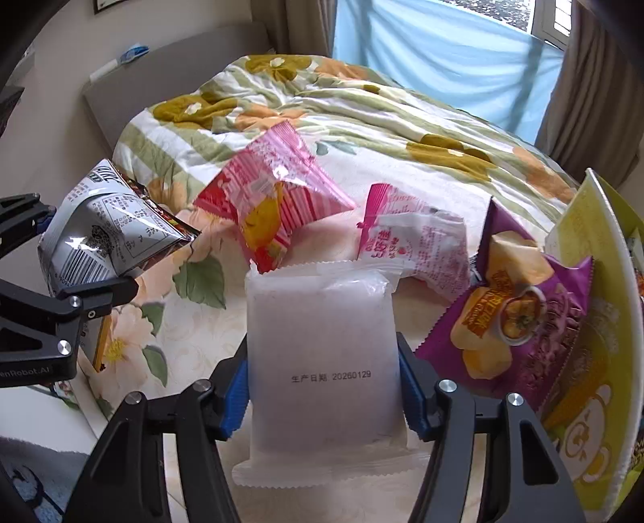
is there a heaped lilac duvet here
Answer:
No
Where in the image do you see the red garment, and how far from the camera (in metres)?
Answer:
I can't spot any red garment.
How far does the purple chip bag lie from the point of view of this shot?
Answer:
I'd estimate 0.101 m.
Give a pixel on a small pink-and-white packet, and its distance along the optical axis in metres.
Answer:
(418, 237), 0.159 m
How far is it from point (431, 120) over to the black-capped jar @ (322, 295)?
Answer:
I can't tell, because I don't see any black-capped jar.
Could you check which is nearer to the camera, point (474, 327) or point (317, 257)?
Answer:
Point (474, 327) is closer to the camera.
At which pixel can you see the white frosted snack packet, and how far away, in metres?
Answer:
(322, 362), 0.090 m
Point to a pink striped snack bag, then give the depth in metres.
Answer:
(269, 197), 0.171 m
